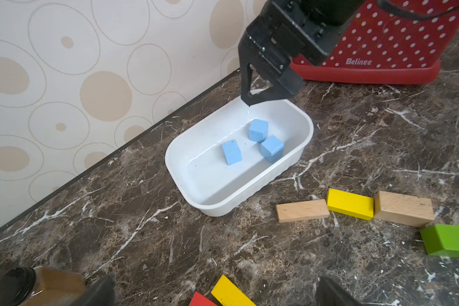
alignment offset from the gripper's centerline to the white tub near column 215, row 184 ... 0.2 cm left / 10.6 cm down.
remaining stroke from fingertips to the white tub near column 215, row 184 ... 27.2 cm.
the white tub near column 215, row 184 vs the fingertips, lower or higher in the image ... Higher.
